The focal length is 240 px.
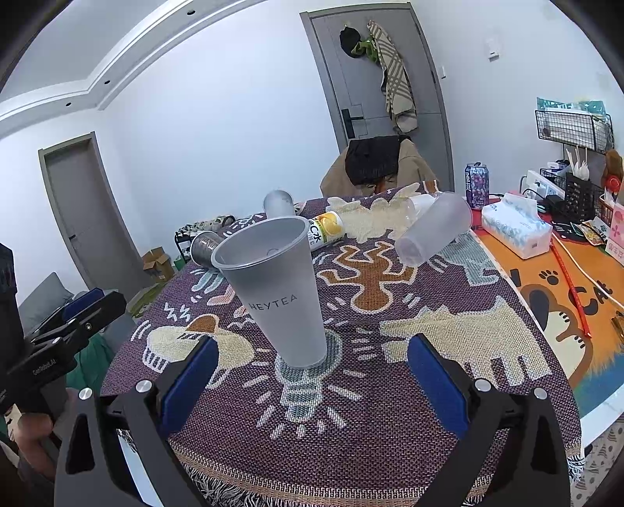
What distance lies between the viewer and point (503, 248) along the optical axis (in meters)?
0.338

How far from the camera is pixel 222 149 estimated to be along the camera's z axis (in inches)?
69.34

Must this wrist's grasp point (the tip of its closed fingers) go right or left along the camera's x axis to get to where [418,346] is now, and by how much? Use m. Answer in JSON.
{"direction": "right", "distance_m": 0.049}

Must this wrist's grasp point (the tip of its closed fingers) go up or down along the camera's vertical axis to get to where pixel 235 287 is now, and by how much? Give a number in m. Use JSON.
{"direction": "up", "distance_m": 0.020}

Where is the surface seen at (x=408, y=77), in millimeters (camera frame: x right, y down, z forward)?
(719, -1413, 1254)

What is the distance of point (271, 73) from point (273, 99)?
0.235 m

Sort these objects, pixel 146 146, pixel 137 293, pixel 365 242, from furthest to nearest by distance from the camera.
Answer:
pixel 137 293 > pixel 146 146 > pixel 365 242

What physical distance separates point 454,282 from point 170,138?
2414 mm

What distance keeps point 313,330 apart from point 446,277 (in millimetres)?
221

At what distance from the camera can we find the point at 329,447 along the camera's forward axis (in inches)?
6.56

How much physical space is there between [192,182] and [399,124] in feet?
5.997

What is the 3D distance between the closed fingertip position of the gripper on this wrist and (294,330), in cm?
8.6

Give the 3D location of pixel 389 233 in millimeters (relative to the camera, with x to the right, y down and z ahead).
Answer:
(161, -71, 477)

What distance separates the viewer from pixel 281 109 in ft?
5.068

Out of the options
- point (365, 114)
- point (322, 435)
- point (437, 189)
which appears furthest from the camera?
point (365, 114)

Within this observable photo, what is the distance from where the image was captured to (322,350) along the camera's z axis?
0.813 ft

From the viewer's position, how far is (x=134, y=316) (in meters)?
1.998

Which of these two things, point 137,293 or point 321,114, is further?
point 137,293

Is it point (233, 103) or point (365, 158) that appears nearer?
point (365, 158)

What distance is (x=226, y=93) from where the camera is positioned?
4.879ft

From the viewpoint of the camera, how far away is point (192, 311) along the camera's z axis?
0.404 metres

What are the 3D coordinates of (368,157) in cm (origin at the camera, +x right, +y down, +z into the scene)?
(26.5, -51.0, 101.3)

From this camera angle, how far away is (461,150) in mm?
1322

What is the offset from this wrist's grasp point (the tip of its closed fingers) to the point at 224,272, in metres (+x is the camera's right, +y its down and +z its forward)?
(-0.068, -0.033, 0.044)

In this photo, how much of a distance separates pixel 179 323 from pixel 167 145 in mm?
2179

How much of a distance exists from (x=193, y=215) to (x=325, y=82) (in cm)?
169.9

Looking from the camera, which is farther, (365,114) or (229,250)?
(365,114)
